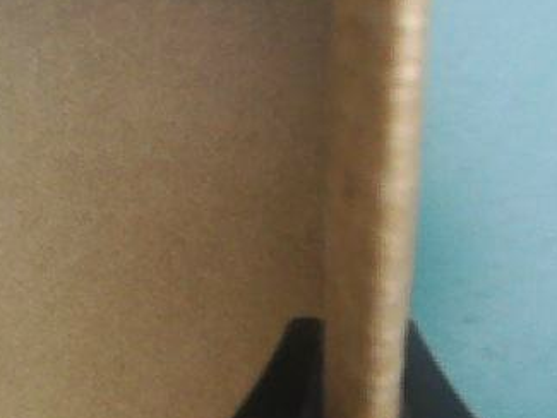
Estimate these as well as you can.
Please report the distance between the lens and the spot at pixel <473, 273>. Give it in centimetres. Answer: 26.1 cm.
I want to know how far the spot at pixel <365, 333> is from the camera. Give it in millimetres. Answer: 76 mm.
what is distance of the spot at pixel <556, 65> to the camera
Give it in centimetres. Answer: 24.6 cm.
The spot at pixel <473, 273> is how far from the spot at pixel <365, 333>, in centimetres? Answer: 19.2 cm.
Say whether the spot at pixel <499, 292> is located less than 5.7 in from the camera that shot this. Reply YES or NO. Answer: NO.
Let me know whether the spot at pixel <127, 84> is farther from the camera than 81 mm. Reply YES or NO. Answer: YES.
